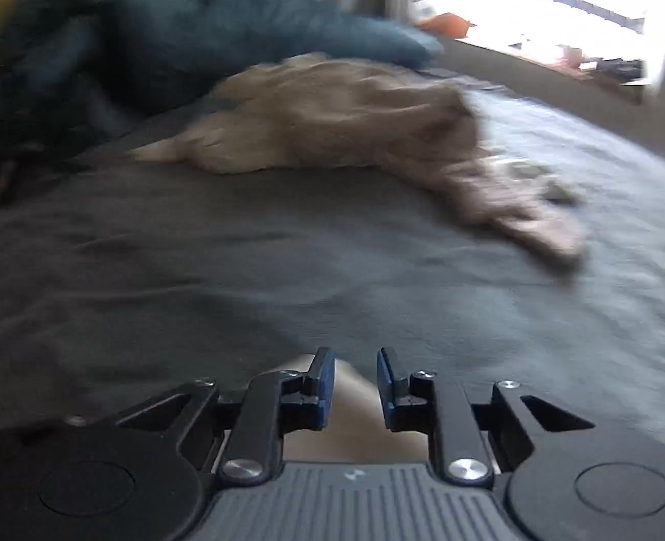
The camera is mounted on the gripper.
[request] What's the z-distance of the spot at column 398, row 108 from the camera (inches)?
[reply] ~23.0 in
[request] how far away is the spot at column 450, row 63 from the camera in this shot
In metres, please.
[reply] ~1.890 m
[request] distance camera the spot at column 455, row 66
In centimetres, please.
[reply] ~188.3 cm
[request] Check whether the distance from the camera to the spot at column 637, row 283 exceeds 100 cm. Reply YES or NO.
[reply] NO
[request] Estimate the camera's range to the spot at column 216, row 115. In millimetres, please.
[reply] ~647 mm
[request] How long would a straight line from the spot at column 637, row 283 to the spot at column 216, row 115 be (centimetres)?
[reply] ~75.1 cm
